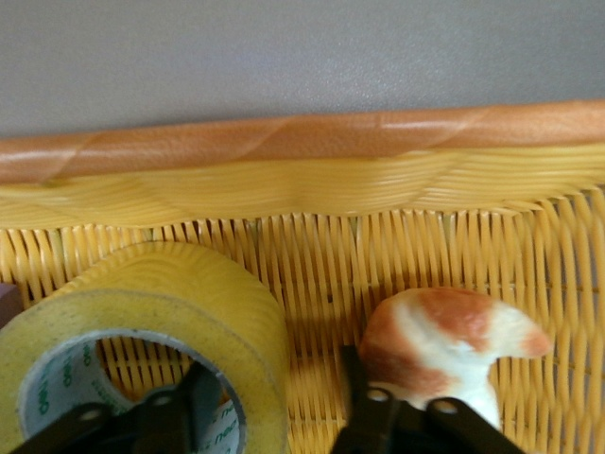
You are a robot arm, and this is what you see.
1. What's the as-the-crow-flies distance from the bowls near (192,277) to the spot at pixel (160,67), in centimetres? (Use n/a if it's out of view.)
n/a
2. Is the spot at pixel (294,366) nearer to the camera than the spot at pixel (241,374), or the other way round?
the spot at pixel (241,374)
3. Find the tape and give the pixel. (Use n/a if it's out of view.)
(161,284)
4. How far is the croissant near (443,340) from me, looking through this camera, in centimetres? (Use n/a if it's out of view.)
13.8 cm
